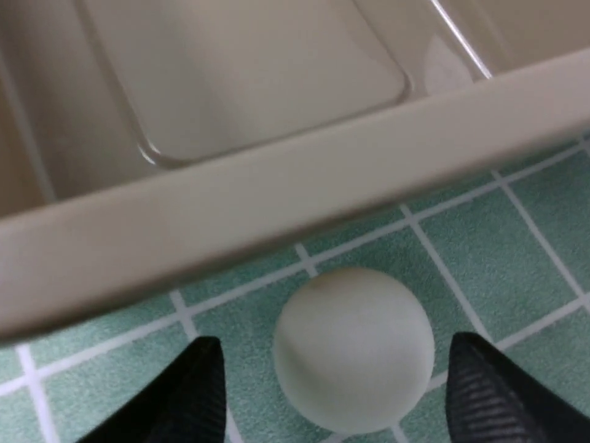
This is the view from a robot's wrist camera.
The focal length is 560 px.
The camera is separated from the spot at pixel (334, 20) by 21.6 cm.
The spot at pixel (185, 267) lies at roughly 6.7 cm from the camera.
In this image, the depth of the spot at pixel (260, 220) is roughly 7.1 cm.
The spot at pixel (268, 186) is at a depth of 7.2 cm.
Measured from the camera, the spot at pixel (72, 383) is 14.3 cm away.
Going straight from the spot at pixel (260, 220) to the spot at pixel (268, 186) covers 0.5 cm.
